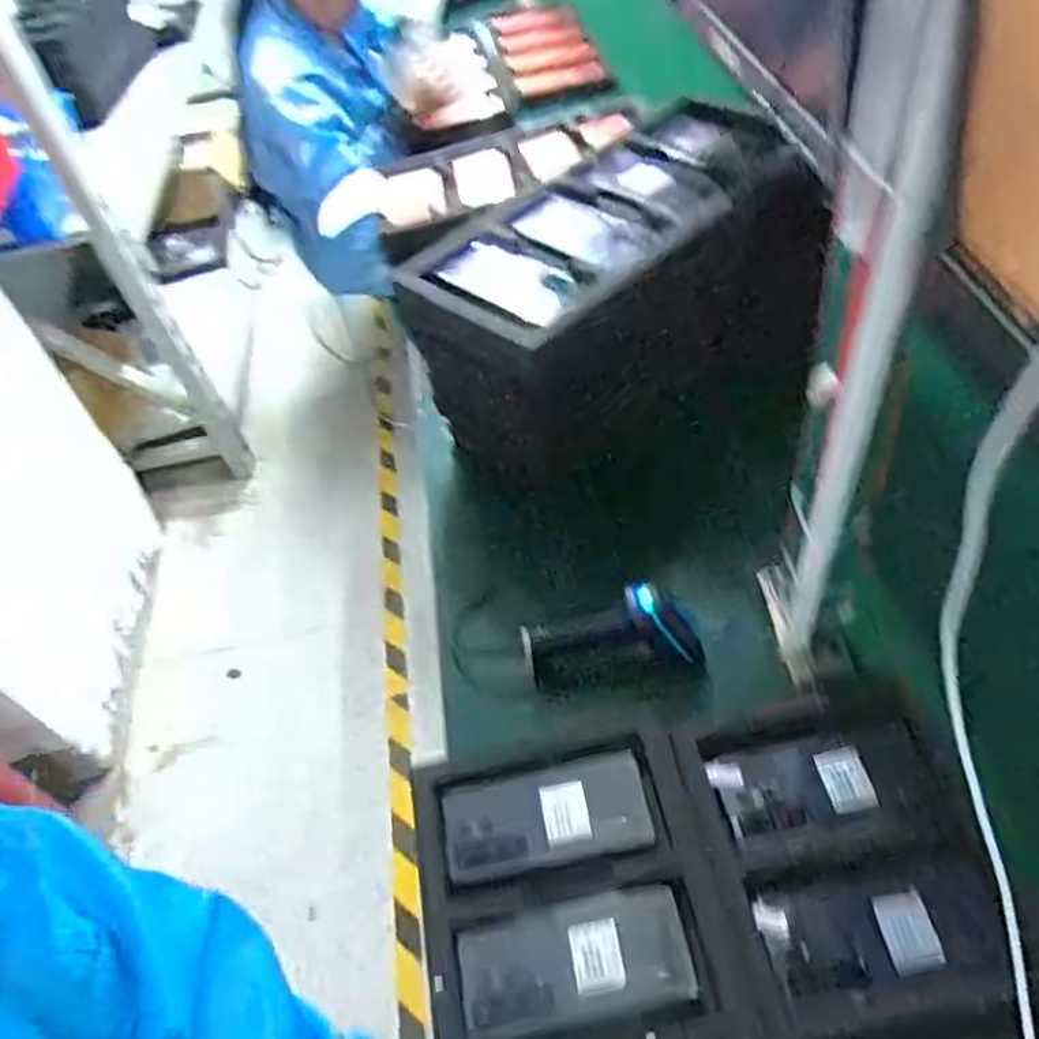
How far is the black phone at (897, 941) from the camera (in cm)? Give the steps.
Edges: (762, 943), (999, 920)
Actual size parallel to the image plane ≈ 17.6 cm
Size in the image = √((999 − 762)² + (943 − 920)²) = 238 px
Focal length ≈ 830 px
Distance = focal length × actual size ÷ size in the image = 830 × 17.6 ÷ 238 = 61.4 cm
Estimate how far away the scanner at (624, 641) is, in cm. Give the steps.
Edges: (521, 648), (694, 627)
Actual size parallel to the image plane ≈ 16.7 cm
Size in the image = √((694 − 521)² + (648 − 627)²) = 174 px
Distance = focal length × actual size ÷ size in the image = 830 × 16.7 ÷ 174 = 79.7 cm
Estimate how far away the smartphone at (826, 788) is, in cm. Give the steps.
Edges: (717, 797), (920, 763)
Actual size parallel to the image plane ≈ 17.3 cm
Size in the image = √((920 − 717)² + (797 − 763)²) = 206 px
Distance = focal length × actual size ÷ size in the image = 830 × 17.3 ÷ 206 = 69.7 cm
